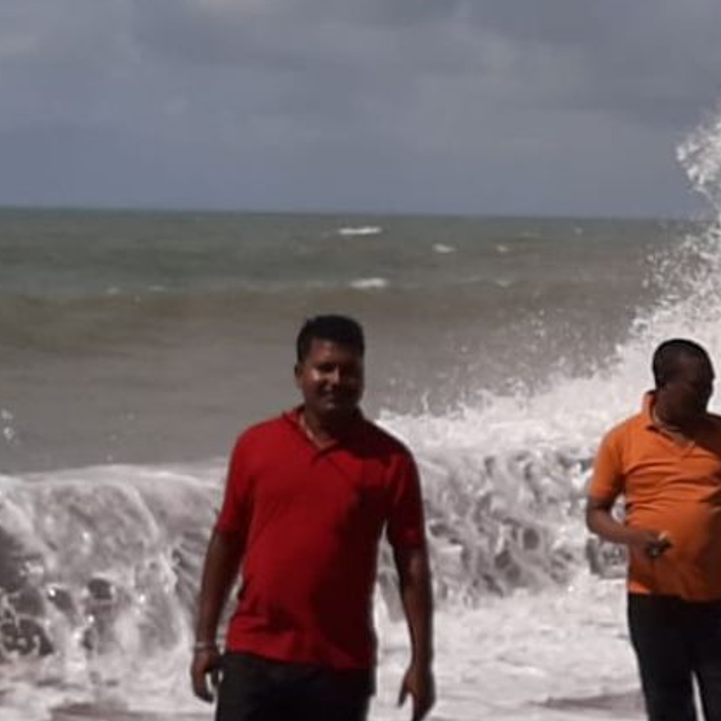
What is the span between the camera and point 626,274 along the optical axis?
158 feet

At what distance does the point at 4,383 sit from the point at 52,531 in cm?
1338

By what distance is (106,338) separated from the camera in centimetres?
2781

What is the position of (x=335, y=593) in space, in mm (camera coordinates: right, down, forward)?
(-62, 572, 4995)

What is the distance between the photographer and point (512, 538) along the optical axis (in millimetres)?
10689

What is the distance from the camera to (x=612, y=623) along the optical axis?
9895 millimetres

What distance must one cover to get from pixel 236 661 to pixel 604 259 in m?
53.8

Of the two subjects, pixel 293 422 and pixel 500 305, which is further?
pixel 500 305

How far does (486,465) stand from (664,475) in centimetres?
499

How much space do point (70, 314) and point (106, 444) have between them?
43.0 feet

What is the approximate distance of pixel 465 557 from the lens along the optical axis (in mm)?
10447

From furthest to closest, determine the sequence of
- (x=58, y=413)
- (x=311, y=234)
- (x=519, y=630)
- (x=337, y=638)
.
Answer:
(x=311, y=234)
(x=58, y=413)
(x=519, y=630)
(x=337, y=638)

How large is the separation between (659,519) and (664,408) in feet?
1.09

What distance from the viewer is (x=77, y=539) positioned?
9074mm

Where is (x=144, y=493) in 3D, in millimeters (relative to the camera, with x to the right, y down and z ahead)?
(-990, 612, 9462)

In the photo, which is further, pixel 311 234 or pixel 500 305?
pixel 311 234

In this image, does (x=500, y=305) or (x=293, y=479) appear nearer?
(x=293, y=479)

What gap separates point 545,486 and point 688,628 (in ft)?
16.6

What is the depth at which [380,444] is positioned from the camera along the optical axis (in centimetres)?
509

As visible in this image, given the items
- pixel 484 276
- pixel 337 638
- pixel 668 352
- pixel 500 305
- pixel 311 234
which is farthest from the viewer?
pixel 311 234

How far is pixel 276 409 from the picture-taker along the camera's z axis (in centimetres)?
2028

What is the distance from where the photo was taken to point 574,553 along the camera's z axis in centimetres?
1078

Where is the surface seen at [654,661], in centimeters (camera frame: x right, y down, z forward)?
(88, 90, 603)
